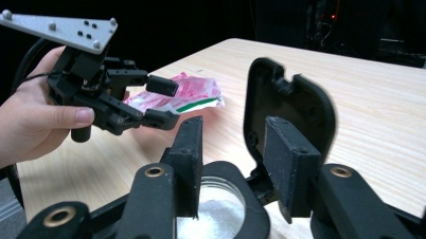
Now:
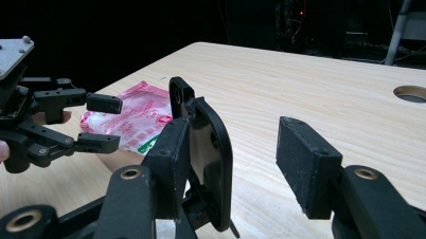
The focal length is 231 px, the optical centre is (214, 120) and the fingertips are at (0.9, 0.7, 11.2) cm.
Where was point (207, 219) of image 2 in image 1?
[274, 197]
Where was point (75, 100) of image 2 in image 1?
[137, 81]
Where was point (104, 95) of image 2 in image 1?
[163, 78]
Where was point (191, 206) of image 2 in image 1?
[257, 185]
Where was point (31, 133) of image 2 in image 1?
[109, 104]
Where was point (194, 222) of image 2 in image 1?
[262, 199]
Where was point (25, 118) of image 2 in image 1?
[103, 92]
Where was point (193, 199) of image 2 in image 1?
[258, 178]
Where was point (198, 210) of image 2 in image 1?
[266, 189]
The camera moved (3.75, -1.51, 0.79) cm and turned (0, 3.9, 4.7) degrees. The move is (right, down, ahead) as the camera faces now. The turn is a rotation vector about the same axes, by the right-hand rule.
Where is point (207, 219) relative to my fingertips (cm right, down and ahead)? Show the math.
Same point in image 1: (274, 197)
Lens distortion: small
Without the rotation = (274, 197) rotated by (0, -3.9, -4.7) degrees = (263, 191)
Parallax in x = 263 - 207 = 56 px
Pixels from centre = 263 - 214 = 49 px
Depth = (focal length * move right - pixels from centre * move ahead) / parallax = (231 * 3.75 - 49 * 0.79) / 56 = (866.25 - 38.71) / 56 = 827.54 / 56 = 14.8 cm
Right of the camera = (x - centre x) * depth / focal length = (207 - 214) * 14.8 / 231 = -0.4 cm
Down from the camera = (y - centre y) * depth / focal length = (219 - 120) * 14.8 / 231 = 6.3 cm
Offset = (right, down, depth) - fingertips = (-0.4, 6.3, 14.8) - (0.9, 0.7, 11.2) = (-1.3, 5.6, 3.6) cm
Between the fingers? no
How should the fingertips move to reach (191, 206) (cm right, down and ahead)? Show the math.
Same point in image 1: (257, 185)
Lens distortion: small
Without the rotation = (257, 185) rotated by (0, -3.9, -4.7) degrees = (246, 181)
Parallax in x = 246 - 191 = 55 px
Pixels from centre = 246 - 214 = 32 px
Depth = (focal length * move right - pixels from centre * move ahead) / parallax = (231 * 3.75 - 32 * 0.79) / 55 = (866.25 - 25.28) / 55 = 840.97 / 55 = 15.3 cm
Right of the camera = (x - centre x) * depth / focal length = (191 - 214) * 15.3 / 231 = -1.5 cm
Down from the camera = (y - centre y) * depth / focal length = (206 - 120) * 15.3 / 231 = 5.7 cm
Offset = (right, down, depth) - fingertips = (-1.5, 5.7, 15.3) - (0.9, 0.7, 11.2) = (-2.4, 5.0, 4.1) cm
Between the fingers? no
